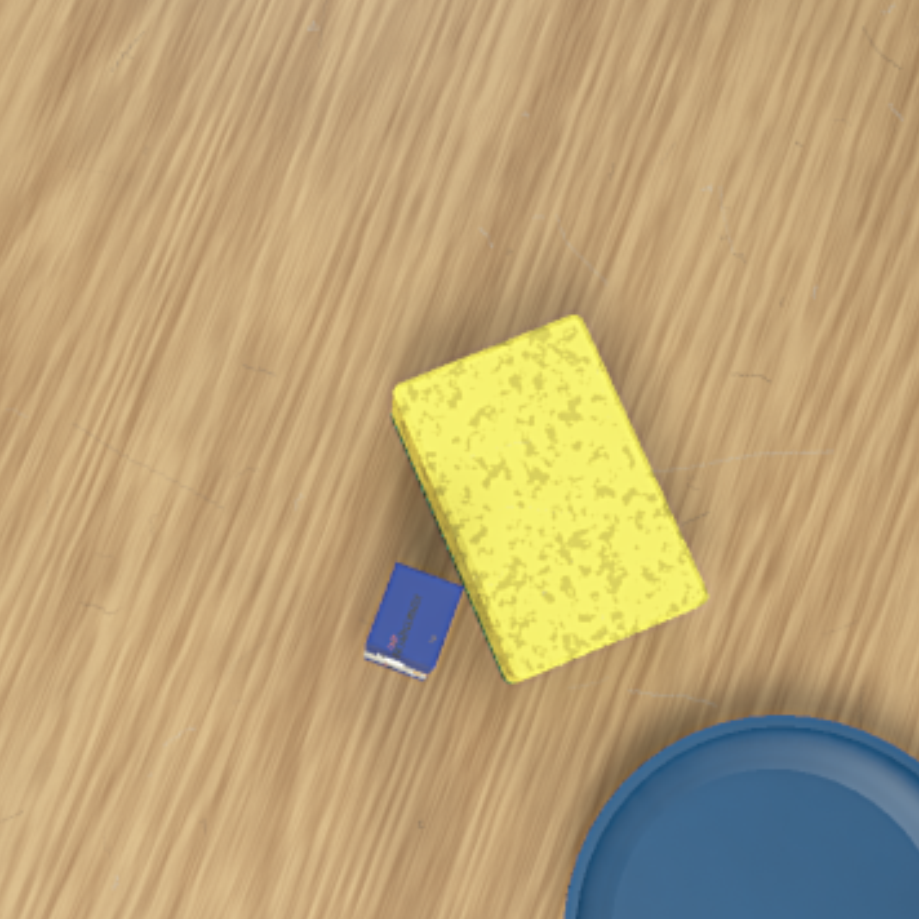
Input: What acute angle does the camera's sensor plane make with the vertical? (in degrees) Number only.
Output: 77
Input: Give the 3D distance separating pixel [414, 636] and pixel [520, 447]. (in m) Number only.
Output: 0.08
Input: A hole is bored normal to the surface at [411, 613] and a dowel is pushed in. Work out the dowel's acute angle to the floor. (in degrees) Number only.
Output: 90
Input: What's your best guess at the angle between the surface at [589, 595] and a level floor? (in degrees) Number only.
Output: 0
